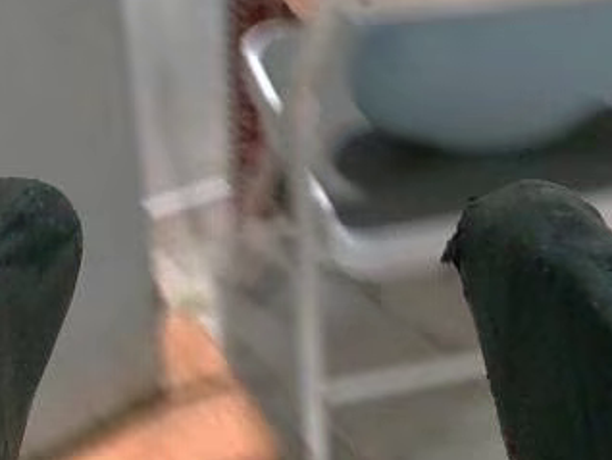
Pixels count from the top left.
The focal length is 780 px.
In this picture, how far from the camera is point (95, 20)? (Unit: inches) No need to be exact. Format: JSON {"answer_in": 19}
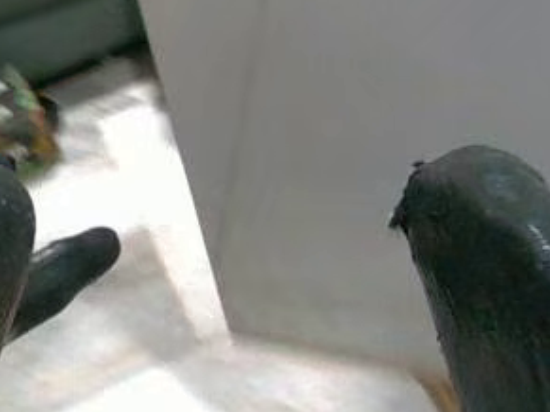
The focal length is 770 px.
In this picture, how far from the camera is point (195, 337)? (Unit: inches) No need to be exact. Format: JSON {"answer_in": 46}
